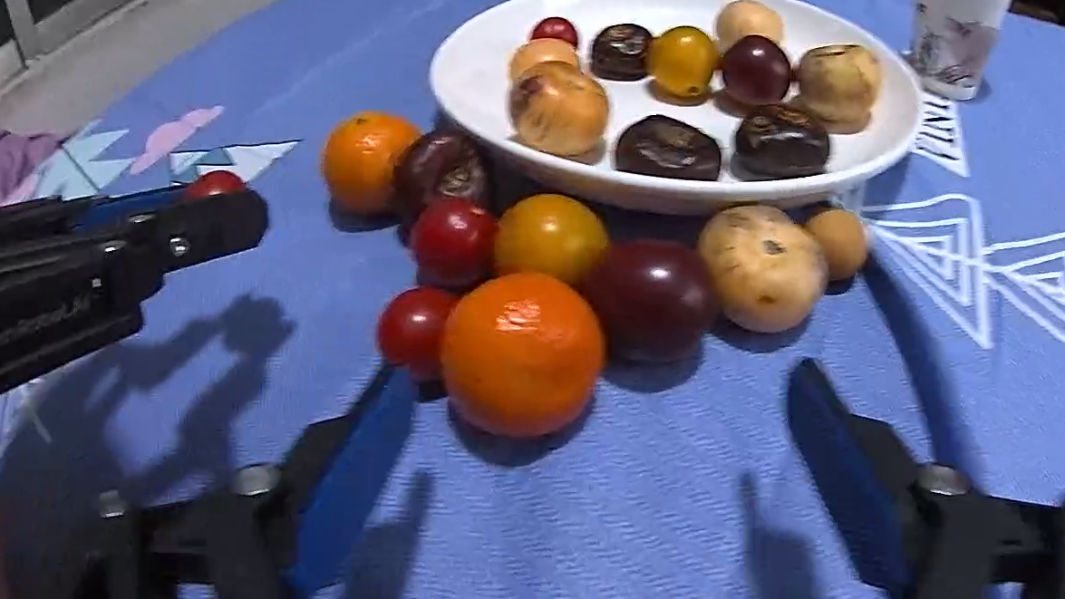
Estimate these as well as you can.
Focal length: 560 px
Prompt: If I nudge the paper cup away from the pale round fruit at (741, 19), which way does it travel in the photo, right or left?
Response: right

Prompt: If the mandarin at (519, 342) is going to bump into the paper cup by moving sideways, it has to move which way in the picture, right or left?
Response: right

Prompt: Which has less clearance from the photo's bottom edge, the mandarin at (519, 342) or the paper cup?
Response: the mandarin

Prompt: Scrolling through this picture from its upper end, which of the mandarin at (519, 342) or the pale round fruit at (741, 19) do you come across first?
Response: the pale round fruit

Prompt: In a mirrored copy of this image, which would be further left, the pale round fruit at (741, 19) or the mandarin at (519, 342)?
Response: the pale round fruit

